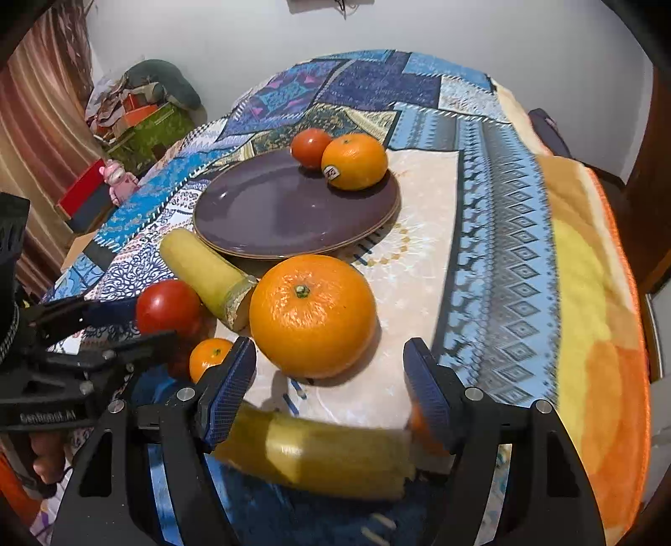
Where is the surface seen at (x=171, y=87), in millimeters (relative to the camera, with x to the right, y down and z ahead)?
(-927, -1132, 1009)

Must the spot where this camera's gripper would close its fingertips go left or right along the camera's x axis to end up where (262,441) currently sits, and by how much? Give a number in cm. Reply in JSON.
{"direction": "left", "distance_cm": 2.9}

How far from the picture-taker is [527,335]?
123mm

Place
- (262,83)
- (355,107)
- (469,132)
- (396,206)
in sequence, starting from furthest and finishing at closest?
(262,83), (355,107), (469,132), (396,206)

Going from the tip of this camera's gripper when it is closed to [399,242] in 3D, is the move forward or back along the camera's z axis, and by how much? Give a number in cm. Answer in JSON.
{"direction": "forward", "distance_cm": 6.0}

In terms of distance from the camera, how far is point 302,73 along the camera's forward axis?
447mm

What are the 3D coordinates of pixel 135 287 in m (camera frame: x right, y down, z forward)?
(-0.181, 0.008, 0.196)

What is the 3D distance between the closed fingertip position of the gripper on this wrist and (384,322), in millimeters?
43

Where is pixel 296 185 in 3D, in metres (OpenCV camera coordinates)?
(-0.032, -0.095, 0.252)

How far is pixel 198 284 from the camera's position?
0.156 m

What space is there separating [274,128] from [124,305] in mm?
354

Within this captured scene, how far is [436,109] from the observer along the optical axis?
314mm

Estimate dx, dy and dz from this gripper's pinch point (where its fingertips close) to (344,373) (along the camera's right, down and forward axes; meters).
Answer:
(0.008, 0.017, 0.010)

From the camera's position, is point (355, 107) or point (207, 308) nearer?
point (207, 308)

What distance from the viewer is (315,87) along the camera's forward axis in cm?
40.3

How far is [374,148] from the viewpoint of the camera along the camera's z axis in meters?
0.213

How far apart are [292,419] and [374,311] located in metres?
0.066

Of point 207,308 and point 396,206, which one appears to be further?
point 396,206

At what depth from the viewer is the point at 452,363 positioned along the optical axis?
131 mm

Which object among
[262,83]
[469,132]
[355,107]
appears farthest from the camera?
[262,83]

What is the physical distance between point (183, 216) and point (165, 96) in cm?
152.4

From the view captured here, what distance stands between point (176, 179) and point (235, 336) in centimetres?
29.6

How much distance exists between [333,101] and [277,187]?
22.7 centimetres

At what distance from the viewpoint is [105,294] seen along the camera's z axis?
184 mm

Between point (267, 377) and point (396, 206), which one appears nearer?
point (267, 377)

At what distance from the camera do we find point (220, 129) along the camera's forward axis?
1.469 ft

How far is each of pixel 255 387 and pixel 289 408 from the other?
0.025 meters
